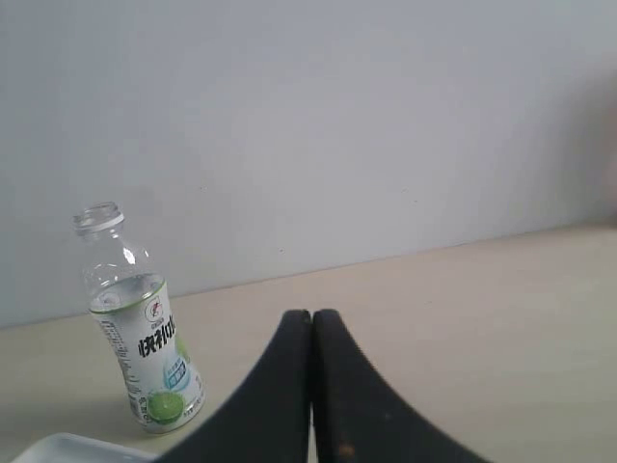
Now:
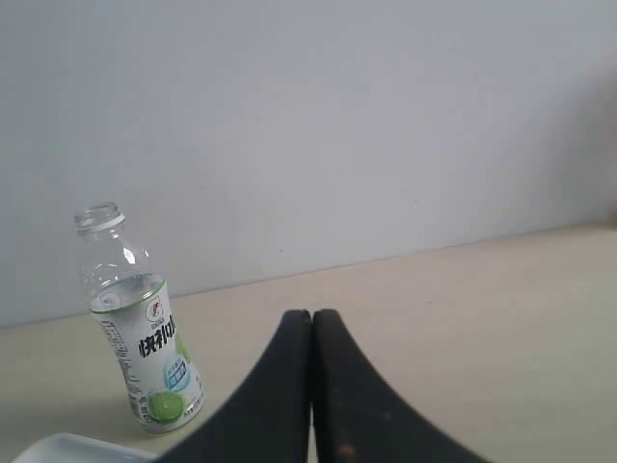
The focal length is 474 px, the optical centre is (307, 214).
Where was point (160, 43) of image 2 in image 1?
[160, 43]
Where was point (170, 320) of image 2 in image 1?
[169, 320]
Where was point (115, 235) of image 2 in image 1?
[115, 235]
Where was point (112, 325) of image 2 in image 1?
[111, 325]
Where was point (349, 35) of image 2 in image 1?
[349, 34]
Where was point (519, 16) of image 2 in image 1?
[519, 15]
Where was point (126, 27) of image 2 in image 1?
[126, 26]
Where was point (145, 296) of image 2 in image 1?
[144, 296]
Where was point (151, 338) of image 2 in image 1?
[151, 338]
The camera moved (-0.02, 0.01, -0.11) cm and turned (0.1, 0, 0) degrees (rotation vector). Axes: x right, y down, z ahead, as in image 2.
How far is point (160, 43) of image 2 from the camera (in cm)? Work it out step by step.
Same point in image 1: (160, 43)
Lens distortion: small
With the camera's turn undone = (160, 43) rotated by (-0.1, 0, 0) degrees = (160, 44)
Disparity in y = 44 − 43 = 1 px, too small to triangulate
Depth by eye ≈ 63.7 cm
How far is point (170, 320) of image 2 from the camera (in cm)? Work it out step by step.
Same point in image 1: (169, 320)
Lens distortion: small
With the camera's turn undone = (169, 320) rotated by (-0.1, 0, 0) degrees = (169, 321)
Disparity in x = 169 − 170 = -1 px, too small to triangulate
Depth by eye ≈ 46.1 cm
